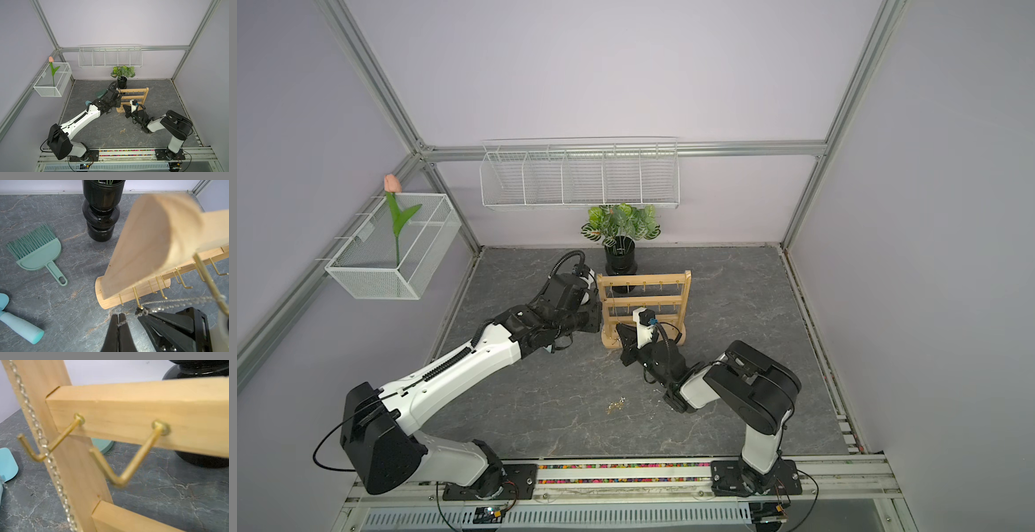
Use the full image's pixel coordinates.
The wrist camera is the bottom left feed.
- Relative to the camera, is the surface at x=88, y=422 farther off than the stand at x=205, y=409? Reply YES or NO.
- YES
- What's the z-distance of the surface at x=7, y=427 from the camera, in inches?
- 21.6 inches
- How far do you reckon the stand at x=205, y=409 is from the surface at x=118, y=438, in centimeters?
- 3.7 centimeters
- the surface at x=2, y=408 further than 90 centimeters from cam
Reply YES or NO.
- NO
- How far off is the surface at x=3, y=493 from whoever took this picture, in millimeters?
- 343 millimeters
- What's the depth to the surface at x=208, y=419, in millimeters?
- 81 millimeters
